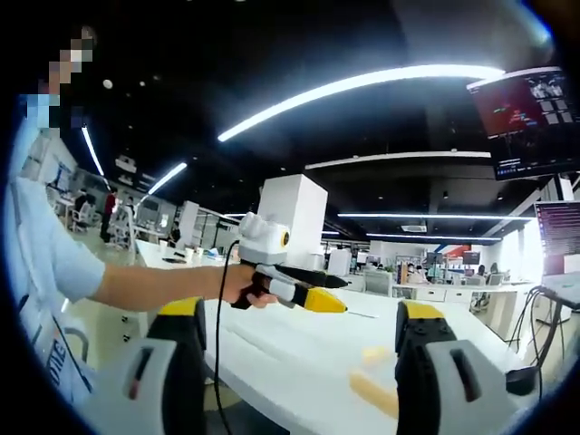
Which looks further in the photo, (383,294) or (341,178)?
(341,178)

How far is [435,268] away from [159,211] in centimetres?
902.4

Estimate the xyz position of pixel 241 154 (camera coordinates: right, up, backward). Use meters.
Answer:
(-1.249, 1.389, -3.714)

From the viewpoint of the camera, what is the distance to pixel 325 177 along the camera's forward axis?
4068 millimetres

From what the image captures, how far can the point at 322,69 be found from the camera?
5.782ft

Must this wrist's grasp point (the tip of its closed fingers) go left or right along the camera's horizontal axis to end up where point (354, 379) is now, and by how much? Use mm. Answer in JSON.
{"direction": "right", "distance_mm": 75}

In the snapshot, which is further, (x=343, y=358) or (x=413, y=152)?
(x=413, y=152)

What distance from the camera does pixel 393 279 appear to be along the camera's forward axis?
2.39 meters

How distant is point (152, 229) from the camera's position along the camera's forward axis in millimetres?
4978

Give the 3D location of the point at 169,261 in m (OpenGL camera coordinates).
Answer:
(-0.764, -0.238, -0.894)

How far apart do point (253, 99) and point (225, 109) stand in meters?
0.56

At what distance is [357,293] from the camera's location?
1172 millimetres

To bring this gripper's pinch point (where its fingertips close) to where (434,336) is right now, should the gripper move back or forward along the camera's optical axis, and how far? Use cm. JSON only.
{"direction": "back", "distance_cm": 6.7}

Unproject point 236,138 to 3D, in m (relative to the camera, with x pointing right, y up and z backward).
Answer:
(-1.225, 1.557, -3.225)

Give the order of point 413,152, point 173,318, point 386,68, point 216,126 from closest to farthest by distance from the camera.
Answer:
point 173,318 → point 386,68 → point 413,152 → point 216,126

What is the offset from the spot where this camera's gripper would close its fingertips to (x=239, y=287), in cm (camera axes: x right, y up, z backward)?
(-10.5, -4.8, -14.2)

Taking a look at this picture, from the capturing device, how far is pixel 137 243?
1094mm

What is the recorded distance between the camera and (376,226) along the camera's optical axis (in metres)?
5.46

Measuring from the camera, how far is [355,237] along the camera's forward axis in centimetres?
527.2

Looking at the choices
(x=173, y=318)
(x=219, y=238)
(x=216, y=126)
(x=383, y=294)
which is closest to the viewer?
(x=173, y=318)

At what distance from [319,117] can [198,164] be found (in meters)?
3.27

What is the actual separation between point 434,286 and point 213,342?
2753mm

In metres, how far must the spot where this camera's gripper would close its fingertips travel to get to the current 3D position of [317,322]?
0.47

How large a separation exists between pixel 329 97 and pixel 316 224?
2.58 metres

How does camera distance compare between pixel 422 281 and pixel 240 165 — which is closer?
pixel 422 281

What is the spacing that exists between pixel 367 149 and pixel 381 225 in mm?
3041

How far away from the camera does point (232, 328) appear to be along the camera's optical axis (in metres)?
0.36
